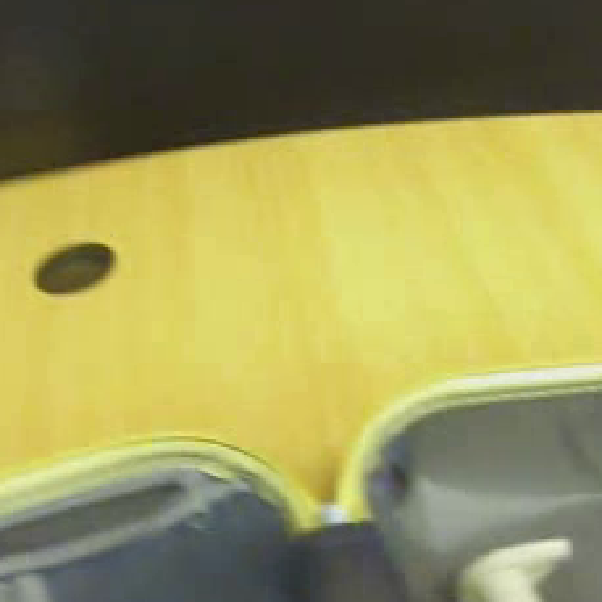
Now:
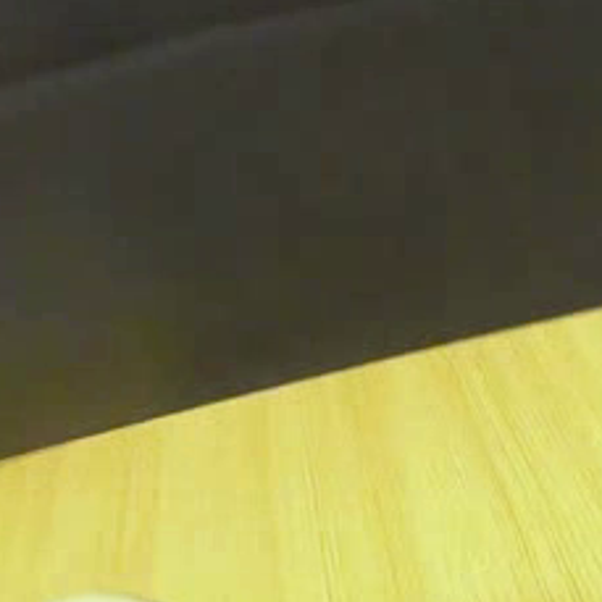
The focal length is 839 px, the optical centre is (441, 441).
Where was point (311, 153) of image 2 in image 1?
out of view
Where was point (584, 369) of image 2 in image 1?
out of view
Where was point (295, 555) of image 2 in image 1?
[488, 264]
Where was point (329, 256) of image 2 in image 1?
[543, 11]
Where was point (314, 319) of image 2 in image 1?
[503, 65]
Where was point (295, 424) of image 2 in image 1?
[445, 163]
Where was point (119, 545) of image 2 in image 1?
[288, 246]
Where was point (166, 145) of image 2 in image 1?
out of view
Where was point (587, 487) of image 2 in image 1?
out of view
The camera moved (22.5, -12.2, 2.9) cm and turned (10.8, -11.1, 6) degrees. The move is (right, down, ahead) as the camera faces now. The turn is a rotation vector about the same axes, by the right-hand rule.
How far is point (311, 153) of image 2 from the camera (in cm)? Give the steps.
In image 1: out of view, so can't triangulate
Depth by eye ≈ 47.8 cm
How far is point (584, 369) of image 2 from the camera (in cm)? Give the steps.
In image 1: out of view, so can't triangulate
Depth by eye ≈ 64.2 cm
